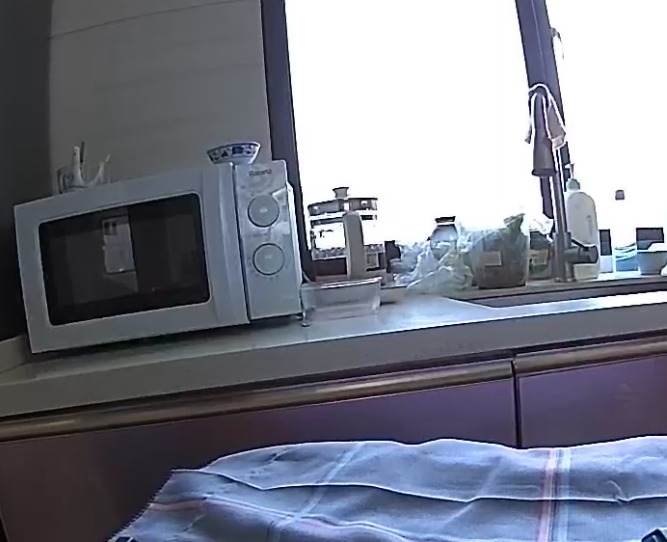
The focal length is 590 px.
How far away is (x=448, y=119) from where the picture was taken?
1.426m

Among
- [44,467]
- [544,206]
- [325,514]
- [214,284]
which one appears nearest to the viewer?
[325,514]

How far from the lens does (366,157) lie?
55.56 inches

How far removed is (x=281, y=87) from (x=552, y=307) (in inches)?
34.50

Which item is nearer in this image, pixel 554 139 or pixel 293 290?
pixel 293 290

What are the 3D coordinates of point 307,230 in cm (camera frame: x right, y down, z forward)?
(-5.4, -8.7, 125.4)

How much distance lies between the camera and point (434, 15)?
4.687 ft

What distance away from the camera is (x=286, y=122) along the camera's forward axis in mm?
1373

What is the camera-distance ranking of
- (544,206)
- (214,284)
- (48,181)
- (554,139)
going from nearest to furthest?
(214,284) < (554,139) < (48,181) < (544,206)

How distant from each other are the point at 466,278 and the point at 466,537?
93.9 cm

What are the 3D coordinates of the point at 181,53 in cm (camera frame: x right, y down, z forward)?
(-34.3, -49.6, 124.5)

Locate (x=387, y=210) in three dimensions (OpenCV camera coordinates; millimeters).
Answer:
(127, -144, 1407)

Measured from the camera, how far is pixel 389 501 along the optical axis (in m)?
0.384

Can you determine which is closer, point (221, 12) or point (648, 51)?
point (221, 12)

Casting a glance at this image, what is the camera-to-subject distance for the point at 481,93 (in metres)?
1.434

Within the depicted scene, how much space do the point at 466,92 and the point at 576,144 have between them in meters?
0.328

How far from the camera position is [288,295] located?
35.95 inches

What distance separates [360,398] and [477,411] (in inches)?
5.93

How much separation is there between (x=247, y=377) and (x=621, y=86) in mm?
1368

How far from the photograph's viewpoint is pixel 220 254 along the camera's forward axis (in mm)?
866

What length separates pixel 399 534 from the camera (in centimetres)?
34.1

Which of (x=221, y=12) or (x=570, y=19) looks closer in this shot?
(x=221, y=12)

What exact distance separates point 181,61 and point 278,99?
0.250 meters
